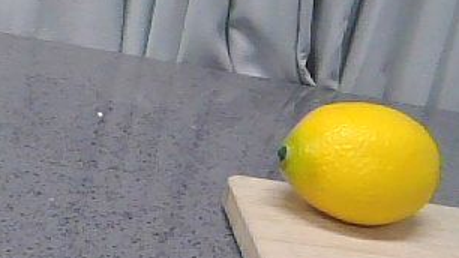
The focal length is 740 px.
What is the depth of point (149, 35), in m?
0.74
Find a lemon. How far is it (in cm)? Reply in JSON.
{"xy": [360, 159], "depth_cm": 36.8}
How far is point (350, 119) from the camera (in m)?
0.38
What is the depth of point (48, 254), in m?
0.34
